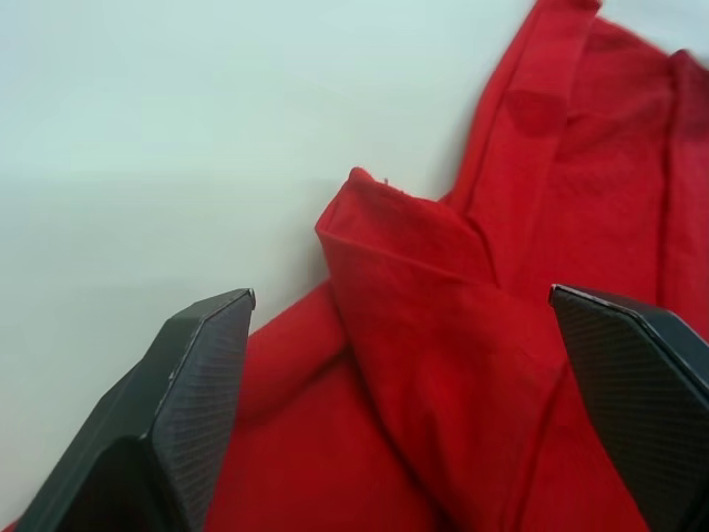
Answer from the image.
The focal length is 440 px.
Question: Of the surface at <393, 280> and the surface at <482, 492>, which sits deeper in the scene?
A) the surface at <393, 280>
B) the surface at <482, 492>
Answer: A

Question: Say which is nearer to the lens: the surface at <225, 334> or the surface at <381, 233>.
A) the surface at <381, 233>
B) the surface at <225, 334>
Answer: B

Question: Not the pixel distance, the real one: how far is the surface at <679, 371> from the surface at <225, 334>?
A) 28.3 cm
B) 7.3 cm
C) 14.4 cm
D) 55.5 cm
Answer: B

Question: Range to the surface at <641, 173>?
A) 105.7 cm
B) 20.5 cm
C) 61.2 cm
D) 35.4 cm
Answer: B

Question: I'd like the distance from the camera to the surface at <553, 110>.
A) 130.8 cm
B) 37.5 cm
C) 20.1 cm
D) 70.0 cm
Answer: C

Question: In this picture, how far from the camera is the surface at <679, 371>?
A) 10.7 cm
B) 6.1 cm
Answer: B

Question: need distance the surface at <393, 280> to the surface at <641, 173>
A) 22.7 cm
B) 15.6 cm
C) 10.8 cm
D) 7.4 cm
Answer: B

